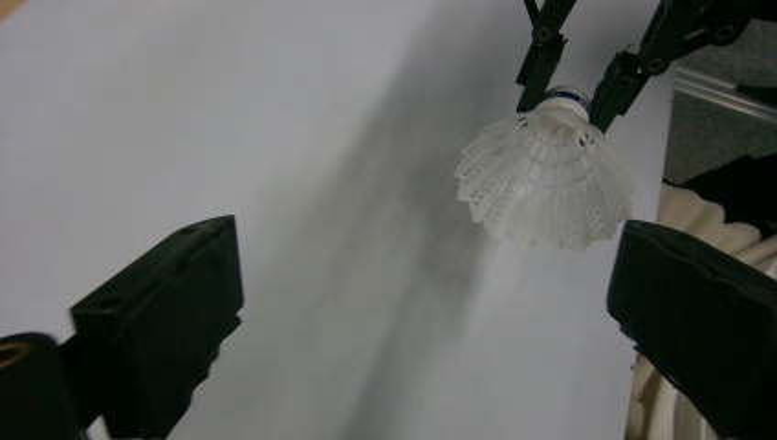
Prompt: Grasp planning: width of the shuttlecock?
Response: 2.3 inches

